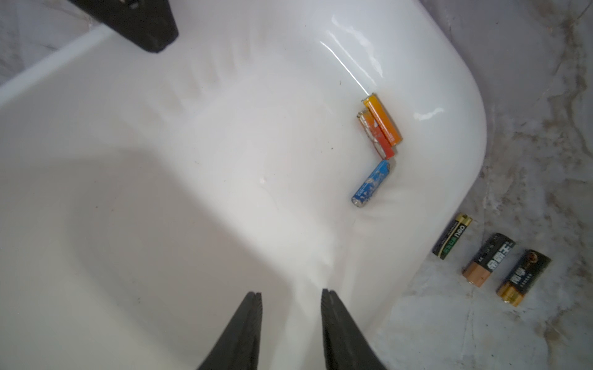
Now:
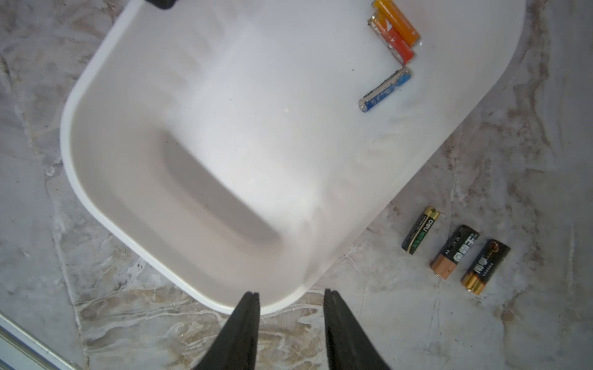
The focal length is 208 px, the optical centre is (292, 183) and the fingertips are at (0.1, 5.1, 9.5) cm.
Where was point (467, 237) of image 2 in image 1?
[502, 245]
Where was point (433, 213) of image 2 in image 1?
[465, 220]
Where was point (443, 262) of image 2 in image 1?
[476, 269]
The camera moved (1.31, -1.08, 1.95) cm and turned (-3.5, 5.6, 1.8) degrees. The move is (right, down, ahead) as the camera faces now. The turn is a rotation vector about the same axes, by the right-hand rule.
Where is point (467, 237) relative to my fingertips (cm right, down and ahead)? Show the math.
In image 1: (502, 245)
Lens distortion: small
Without the rotation = (502, 245) rotated by (3.5, -5.6, -1.8) degrees = (463, 221)
Parallax in y = 221 - 237 = -16 px
Pixels from centre = 221 - 183 = 38 px
Depth = (focal length · move down - pixels from centre · move ahead) / parallax = (208 · (-1.08) - 38 · 1.95) / (-16) = (-224.64 - 74.1) / (-16) = -298.74 / (-16) = 18.7 cm
Right of the camera ≈ 15.8 cm
Down from the camera ≈ 4.5 cm
Offset = (right, down, depth) - fingertips = (15.8, 4.5, 18.7) - (0.1, 5.1, 9.5) = (15.7, -0.6, 9.2) cm
If I closed now, would that point be between the fingertips? no
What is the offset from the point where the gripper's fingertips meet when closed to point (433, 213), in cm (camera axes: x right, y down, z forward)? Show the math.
In image 1: (465, 220)
Lens distortion: small, but non-square pixels can throw off triangulation
Estimated depth ≈ 18.2 cm
Right of the camera = (x - centre x) · depth / focal length = (433 - 292) · 18.2 / 208 = 12.3 cm
Down from the camera = (y - centre y) · depth / focal length = (213 - 183) · 18.2 / 208 = 2.6 cm
Offset = (right, down, depth) - fingertips = (12.3, 2.6, 18.2) - (0.1, 5.1, 9.5) = (12.2, -2.5, 8.7) cm
If I closed now, would that point be between the fingertips? no
